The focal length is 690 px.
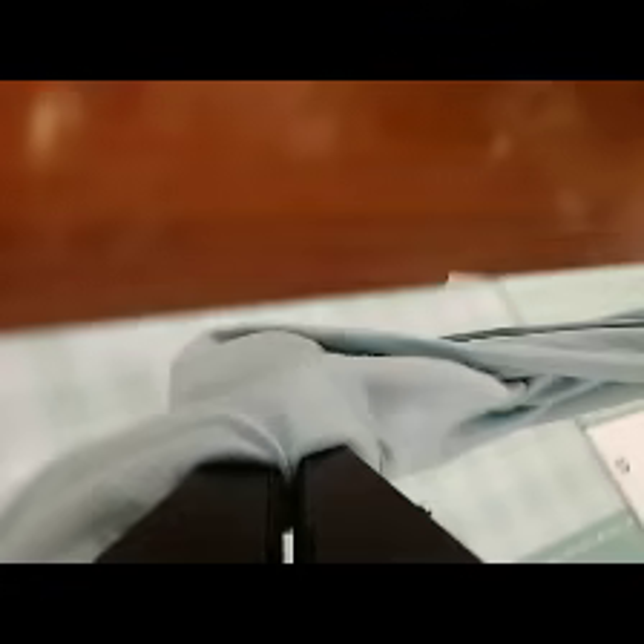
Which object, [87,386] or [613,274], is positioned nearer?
[87,386]

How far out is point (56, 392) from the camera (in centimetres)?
65.2

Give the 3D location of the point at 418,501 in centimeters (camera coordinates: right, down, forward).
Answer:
(13.2, 18.8, 77.0)

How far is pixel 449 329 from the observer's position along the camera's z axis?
95.2 centimetres

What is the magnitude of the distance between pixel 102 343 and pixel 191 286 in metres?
0.133

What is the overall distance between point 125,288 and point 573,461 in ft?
2.016

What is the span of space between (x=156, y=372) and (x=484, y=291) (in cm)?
54.0

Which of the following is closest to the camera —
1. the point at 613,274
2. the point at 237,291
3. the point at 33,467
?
the point at 33,467

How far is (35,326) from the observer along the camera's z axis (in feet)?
2.217

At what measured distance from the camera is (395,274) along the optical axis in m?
0.962

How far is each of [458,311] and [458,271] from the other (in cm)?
8.4

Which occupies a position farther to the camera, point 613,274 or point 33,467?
point 613,274

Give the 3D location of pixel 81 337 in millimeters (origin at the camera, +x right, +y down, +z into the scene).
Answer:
(-218, 5, 691)

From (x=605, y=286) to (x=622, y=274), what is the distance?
0.076 meters

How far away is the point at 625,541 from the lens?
0.873 meters

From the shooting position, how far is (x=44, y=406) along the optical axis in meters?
0.641

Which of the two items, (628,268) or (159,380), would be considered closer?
(159,380)

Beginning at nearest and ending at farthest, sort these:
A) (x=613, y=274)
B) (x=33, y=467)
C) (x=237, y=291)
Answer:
1. (x=33, y=467)
2. (x=237, y=291)
3. (x=613, y=274)

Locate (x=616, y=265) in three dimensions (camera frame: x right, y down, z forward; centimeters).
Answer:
(57.4, -12.2, 125.3)

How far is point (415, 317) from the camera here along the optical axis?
93.3 centimetres

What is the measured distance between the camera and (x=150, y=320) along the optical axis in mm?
740

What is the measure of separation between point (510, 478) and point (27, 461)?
1.833 feet

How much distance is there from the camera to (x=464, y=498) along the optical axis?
804mm
